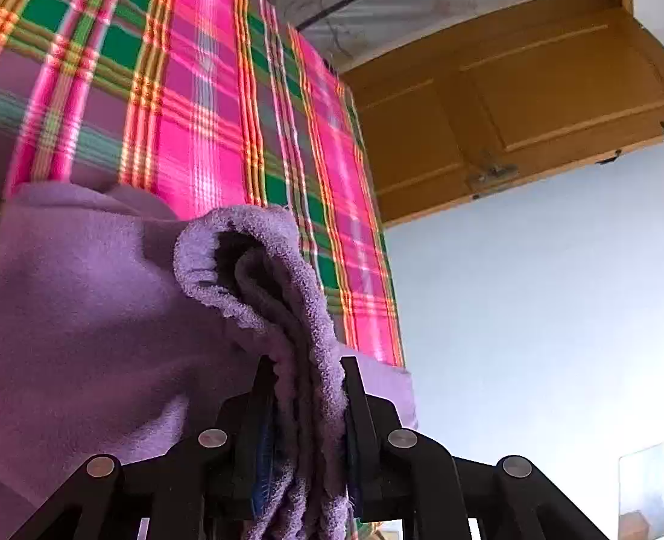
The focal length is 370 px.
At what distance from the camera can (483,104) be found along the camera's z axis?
1301 mm

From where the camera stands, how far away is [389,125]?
1525 millimetres

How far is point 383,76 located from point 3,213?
6.083ft

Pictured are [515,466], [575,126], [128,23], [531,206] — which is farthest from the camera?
[531,206]

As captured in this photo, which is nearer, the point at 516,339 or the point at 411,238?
the point at 516,339

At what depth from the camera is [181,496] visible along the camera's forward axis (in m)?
0.059

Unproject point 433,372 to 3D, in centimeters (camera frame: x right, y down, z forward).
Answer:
(39.7, 39.7, 137.6)

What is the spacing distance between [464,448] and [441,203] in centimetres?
91.0

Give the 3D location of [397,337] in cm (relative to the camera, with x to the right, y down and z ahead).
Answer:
(9.9, 10.2, 55.5)

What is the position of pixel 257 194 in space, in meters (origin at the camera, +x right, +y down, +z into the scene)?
(-0.069, -0.071, 0.339)

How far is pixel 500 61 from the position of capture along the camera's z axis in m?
1.325

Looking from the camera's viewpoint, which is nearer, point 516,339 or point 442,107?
point 516,339

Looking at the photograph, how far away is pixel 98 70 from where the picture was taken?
0.200 metres

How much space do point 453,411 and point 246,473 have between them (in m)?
1.403

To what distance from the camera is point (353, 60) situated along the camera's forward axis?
1.804 meters

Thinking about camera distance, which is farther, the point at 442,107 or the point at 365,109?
the point at 365,109

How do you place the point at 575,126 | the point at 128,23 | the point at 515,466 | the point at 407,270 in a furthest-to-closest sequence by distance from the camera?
the point at 407,270 > the point at 575,126 > the point at 128,23 > the point at 515,466

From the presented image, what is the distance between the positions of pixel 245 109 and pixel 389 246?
4.334ft

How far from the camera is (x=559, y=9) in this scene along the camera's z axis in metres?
1.238

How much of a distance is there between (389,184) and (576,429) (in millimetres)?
1181

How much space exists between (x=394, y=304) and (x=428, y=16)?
170.0 cm

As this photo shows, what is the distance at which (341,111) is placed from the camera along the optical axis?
0.622 m

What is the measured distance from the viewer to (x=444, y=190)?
49.65 inches
